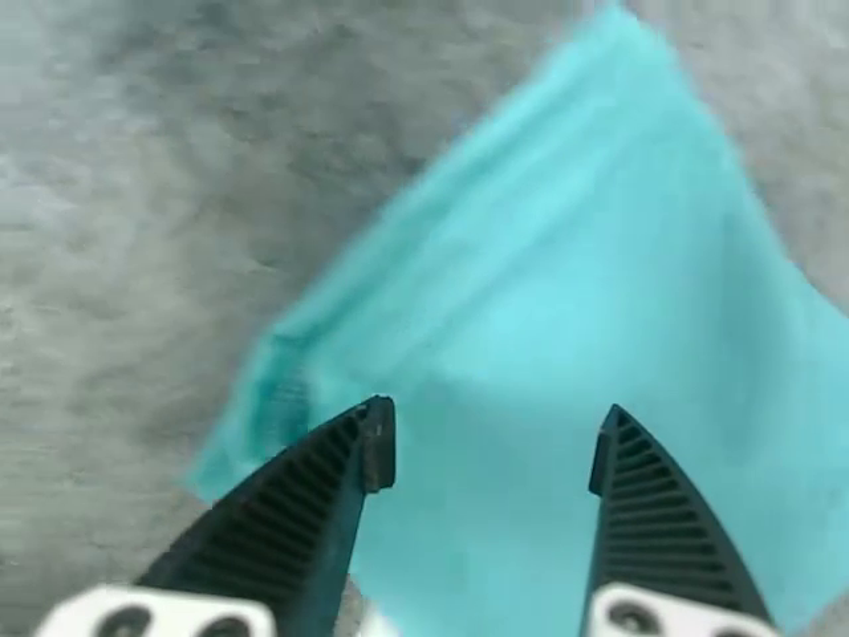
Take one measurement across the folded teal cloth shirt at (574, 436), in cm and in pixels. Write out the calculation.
Real span ≈ 15.5 cm
Endpoints: (384, 613), (782, 244)
Apparent span = sqrt((782 - 384)^2 + (613 - 244)^2) = 543 px
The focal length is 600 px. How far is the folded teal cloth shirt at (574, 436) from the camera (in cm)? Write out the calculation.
Distance from the camera = focal length * real span / apparent span = 600 * 15.5 / 543 = 17.1 cm
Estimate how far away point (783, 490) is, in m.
0.185
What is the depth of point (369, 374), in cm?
16.6
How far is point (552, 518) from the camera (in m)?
0.174
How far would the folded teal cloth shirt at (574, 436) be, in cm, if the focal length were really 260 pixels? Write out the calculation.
Distance from the camera = focal length * real span / apparent span = 260 * 15.5 / 543 = 7.4 cm
